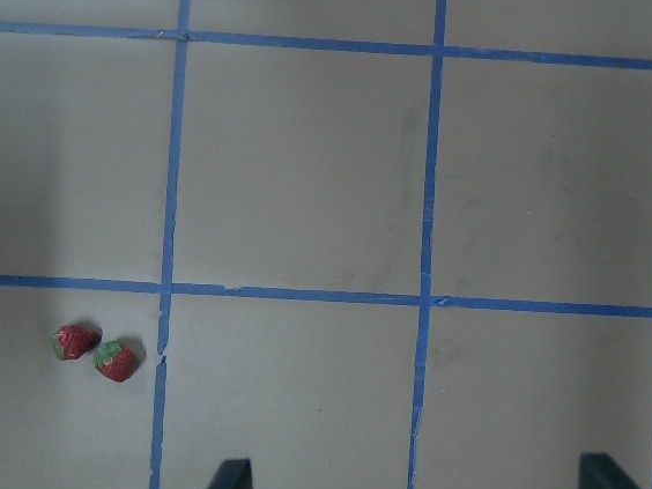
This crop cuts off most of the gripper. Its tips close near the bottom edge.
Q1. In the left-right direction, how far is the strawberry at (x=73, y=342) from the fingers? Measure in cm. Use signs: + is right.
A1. -28.3

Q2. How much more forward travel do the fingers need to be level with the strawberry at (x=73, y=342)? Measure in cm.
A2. 31.6

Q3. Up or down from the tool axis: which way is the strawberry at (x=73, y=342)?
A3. down

